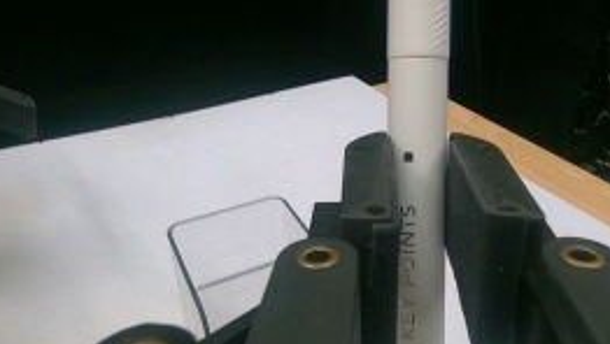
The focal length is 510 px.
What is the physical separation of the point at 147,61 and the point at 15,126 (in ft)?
1.544

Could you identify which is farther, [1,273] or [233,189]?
[233,189]

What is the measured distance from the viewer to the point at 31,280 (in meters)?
0.377

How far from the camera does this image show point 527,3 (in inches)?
58.97

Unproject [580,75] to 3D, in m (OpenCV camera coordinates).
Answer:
(0.891, -0.311, 1.528)

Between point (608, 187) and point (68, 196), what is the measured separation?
20.50 inches

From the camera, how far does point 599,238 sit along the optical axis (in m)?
0.400

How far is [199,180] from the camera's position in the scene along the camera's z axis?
1.599ft

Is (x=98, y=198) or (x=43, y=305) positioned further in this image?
(x=98, y=198)

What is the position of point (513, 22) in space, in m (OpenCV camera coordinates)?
(0.673, -0.485, 1.545)

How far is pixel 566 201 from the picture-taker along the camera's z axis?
18.59 inches

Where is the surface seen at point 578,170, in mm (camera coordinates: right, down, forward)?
(299, -1, 523)

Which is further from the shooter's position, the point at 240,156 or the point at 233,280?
the point at 240,156

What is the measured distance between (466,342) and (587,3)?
4.845 feet

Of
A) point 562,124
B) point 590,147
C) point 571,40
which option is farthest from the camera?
point 590,147

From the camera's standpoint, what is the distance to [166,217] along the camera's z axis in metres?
0.439

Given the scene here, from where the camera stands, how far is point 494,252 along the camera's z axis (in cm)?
7.0

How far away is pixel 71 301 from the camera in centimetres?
36.0

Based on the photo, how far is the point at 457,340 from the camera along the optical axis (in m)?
0.324

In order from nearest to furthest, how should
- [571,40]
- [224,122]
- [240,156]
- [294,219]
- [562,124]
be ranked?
[294,219], [240,156], [224,122], [571,40], [562,124]

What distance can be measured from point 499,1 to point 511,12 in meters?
0.072

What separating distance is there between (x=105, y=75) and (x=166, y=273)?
461 mm

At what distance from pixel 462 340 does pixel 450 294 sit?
0.040m
